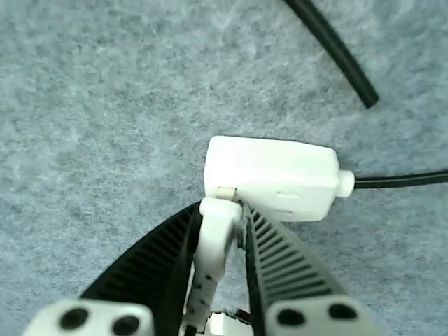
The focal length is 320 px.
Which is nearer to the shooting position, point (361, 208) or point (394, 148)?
point (394, 148)

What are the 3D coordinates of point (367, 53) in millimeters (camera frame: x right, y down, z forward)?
(43, -34, 94)

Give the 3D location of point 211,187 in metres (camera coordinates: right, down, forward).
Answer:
(-0.005, 0.008, 0.123)

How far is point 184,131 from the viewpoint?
0.399ft

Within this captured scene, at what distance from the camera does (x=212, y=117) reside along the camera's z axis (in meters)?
0.116

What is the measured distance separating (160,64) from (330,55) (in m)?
0.053

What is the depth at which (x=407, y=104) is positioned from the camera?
0.105 metres

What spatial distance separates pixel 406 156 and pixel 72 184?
14.4cm

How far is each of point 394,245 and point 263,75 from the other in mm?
120

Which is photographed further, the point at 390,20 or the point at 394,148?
the point at 394,148

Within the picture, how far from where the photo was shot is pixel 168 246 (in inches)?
4.01

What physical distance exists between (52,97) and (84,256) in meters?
0.121

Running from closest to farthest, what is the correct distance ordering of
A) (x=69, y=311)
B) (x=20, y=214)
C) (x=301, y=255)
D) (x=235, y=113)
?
1. (x=69, y=311)
2. (x=301, y=255)
3. (x=235, y=113)
4. (x=20, y=214)

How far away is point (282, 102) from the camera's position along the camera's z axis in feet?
0.357

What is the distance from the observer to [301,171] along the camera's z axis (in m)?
0.116

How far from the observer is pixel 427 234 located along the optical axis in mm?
155

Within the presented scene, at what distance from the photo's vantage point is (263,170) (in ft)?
0.382
